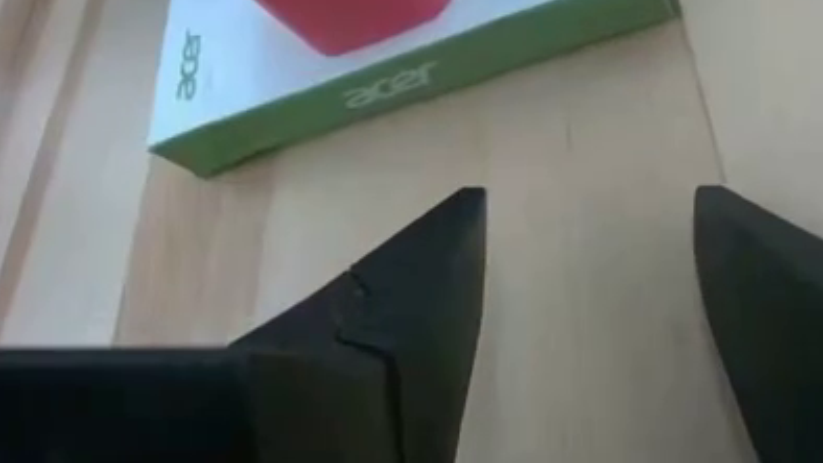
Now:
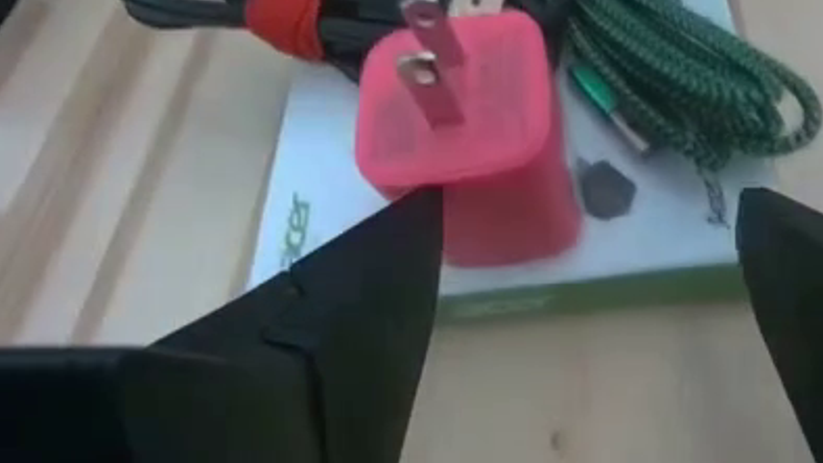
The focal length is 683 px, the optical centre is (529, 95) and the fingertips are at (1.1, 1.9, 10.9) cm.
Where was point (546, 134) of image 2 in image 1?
out of view
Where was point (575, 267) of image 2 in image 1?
[446, 28]
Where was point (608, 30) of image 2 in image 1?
out of view
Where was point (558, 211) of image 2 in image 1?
out of view
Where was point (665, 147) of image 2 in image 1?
out of view
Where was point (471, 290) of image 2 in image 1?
[348, 75]
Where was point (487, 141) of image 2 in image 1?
out of view
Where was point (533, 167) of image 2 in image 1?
out of view
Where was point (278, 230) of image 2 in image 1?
[174, 63]
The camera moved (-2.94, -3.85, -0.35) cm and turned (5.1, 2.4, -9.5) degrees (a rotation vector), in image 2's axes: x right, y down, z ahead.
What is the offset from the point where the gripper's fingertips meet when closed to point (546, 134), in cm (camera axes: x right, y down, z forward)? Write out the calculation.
Same point in image 1: out of view, so can't triangulate
Depth ≈ 11.2 cm
Right of the camera = (x − centre x) × depth / focal length = (546 − 529) × 11.2 / 683 = 0.3 cm
Down from the camera = (y − centre y) × depth / focal length = (134 − 95) × 11.2 / 683 = 0.6 cm
From the fingertips = (right, down, depth) − fingertips = (0.3, 0.6, 11.2) − (1.1, 1.9, 10.9) = (-0.8, -1.3, 0.3) cm
Between the fingers? maybe
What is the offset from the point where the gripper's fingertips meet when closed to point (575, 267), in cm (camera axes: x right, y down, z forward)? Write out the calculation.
Same point in image 1: (446, 28)
Lens distortion: small
Without the rotation = (446, 28) rotated by (-5.1, -2.4, 9.5) degrees = (425, 73)
Disparity in y = 73 − 267 = -194 px
Pixels from centre = 73 − 95 = -22 px
Depth = (focal length × move down − pixels from centre × move ahead) / disparity = (683 × (-3.85) − (-22) × (-0.35)) / (-194) = (-2629.55 − 7.7) / (-194) = -2637.25 / (-194) = 13.6 cm
Right of the camera = (x − centre x) × depth / focal length = (575 − 529) × 13.6 / 683 = 0.9 cm
Down from the camera = (y − centre y) × depth / focal length = (267 − 95) × 13.6 / 683 = 3.4 cm
From the fingertips = (right, down, depth) − fingertips = (0.9, 3.4, 13.6) − (1.1, 1.9, 10.9) = (-0.2, 1.5, 2.7) cm
Between the fingers? no
